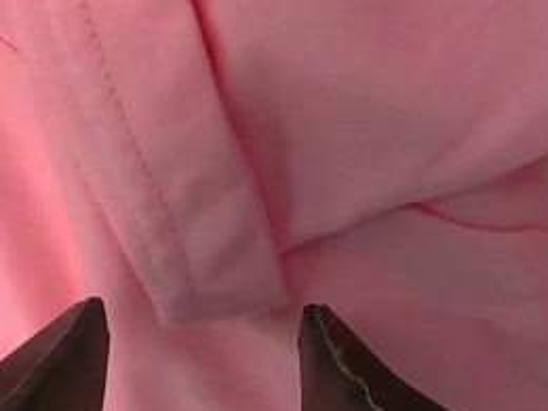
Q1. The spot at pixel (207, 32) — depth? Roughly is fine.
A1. Approximately 0.14 m.

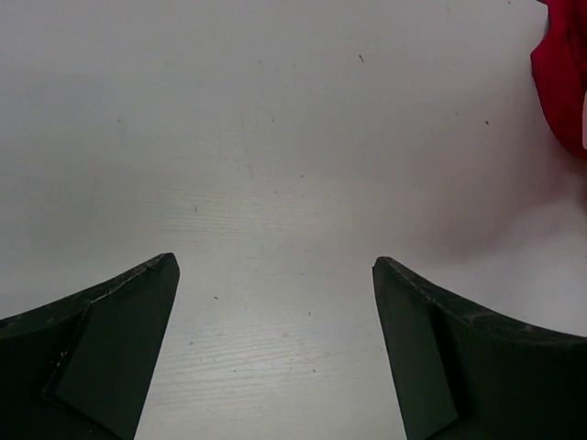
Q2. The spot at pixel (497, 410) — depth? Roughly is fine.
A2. Approximately 0.07 m.

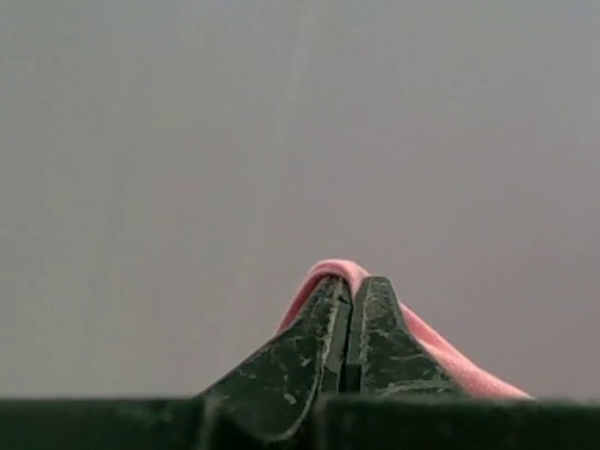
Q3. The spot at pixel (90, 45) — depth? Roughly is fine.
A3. Approximately 0.80 m.

